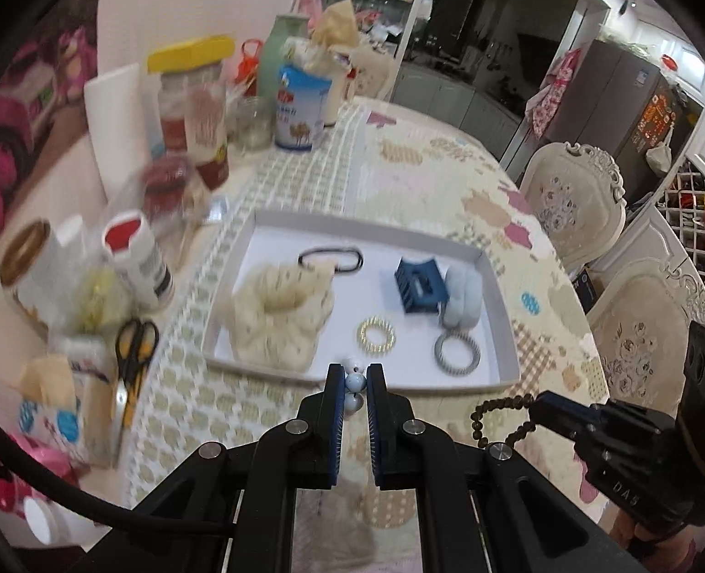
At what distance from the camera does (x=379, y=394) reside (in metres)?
0.10

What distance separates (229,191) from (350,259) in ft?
0.77

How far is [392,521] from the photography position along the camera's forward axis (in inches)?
7.44

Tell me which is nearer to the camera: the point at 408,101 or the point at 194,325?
the point at 194,325

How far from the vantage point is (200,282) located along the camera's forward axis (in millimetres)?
298

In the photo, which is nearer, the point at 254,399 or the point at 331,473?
the point at 331,473

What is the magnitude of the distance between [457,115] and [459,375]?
3464 mm

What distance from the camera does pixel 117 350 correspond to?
221 mm

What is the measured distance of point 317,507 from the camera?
189 mm

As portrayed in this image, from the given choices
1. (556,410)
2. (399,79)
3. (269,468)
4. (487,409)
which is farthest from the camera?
(399,79)

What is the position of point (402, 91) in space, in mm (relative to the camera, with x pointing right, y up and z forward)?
(547, 2219, 2596)

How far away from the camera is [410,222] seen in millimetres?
437

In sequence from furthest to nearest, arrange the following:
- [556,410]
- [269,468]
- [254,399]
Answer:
[254,399] → [556,410] → [269,468]

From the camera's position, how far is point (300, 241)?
1.191 feet

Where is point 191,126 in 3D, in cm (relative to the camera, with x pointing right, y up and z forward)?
(-22.3, 22.6, 29.9)

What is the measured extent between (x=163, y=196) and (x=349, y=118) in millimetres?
557

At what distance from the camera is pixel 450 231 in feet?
1.46

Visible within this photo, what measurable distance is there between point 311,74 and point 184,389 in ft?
1.59

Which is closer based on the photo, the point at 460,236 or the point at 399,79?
the point at 460,236

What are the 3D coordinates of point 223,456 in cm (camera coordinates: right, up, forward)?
(-3.6, -4.7, 6.2)

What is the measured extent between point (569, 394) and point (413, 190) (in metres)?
0.44

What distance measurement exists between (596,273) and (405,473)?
189.1 cm

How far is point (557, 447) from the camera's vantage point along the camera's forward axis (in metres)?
0.25
